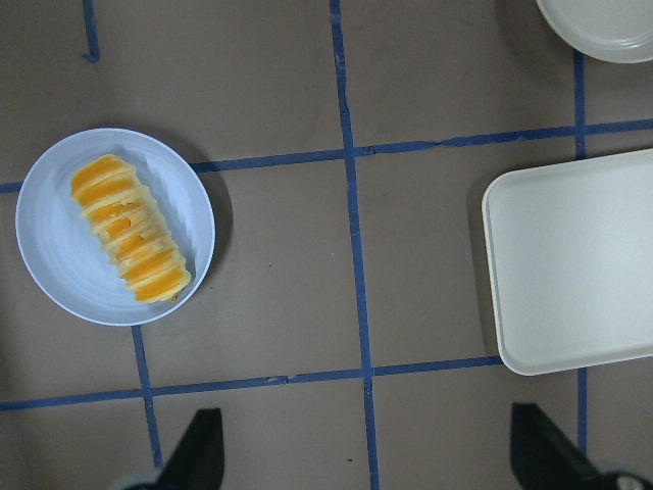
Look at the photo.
From the lens, the spot at column 182, row 343 is about fifty-two centimetres away.
The estimated distance from the spot at column 458, row 326 to the spot at column 108, row 381 is thirty-nine centimetres.
The camera is separated from the spot at column 458, row 326 by fifty-two centimetres.
Seen from the camera, the spot at column 306, row 86 lies at a depth of forty-eight centimetres.
